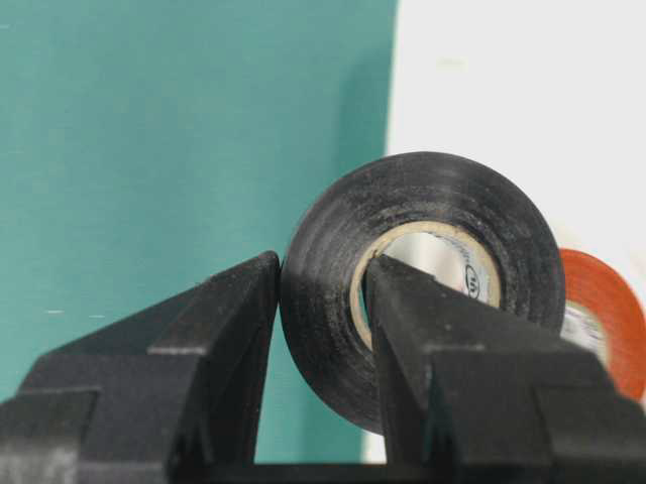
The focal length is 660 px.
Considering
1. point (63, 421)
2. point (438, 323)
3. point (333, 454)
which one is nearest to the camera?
point (63, 421)

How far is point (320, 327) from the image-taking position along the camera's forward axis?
0.154 metres

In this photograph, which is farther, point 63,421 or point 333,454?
point 333,454

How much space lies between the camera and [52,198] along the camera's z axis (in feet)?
0.731

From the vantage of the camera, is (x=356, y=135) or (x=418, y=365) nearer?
(x=418, y=365)

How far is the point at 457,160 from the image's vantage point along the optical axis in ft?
0.504

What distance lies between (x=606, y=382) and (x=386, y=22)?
0.210 metres

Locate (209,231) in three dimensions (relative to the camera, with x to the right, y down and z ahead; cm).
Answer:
(-3.9, -0.7, 23.3)

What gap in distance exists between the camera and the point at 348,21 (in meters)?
0.257

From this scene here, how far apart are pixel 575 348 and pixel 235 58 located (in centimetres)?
18.9

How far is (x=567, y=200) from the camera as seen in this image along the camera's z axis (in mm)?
263

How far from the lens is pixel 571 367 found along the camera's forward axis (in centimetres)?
8.3

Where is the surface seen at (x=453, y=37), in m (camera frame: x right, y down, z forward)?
(0.053, -0.084, 0.257)

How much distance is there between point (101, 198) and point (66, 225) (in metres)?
0.015

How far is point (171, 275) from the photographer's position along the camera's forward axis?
0.228m

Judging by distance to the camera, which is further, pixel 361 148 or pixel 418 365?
pixel 361 148

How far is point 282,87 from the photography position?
0.247m

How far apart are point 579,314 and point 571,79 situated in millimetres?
102

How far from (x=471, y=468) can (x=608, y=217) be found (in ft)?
0.716

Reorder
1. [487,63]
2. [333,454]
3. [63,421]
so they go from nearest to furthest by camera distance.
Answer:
[63,421], [333,454], [487,63]

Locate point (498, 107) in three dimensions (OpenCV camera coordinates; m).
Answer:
(0.072, -0.058, 0.263)

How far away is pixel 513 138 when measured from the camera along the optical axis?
0.861 feet

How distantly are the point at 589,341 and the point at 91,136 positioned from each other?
0.629ft
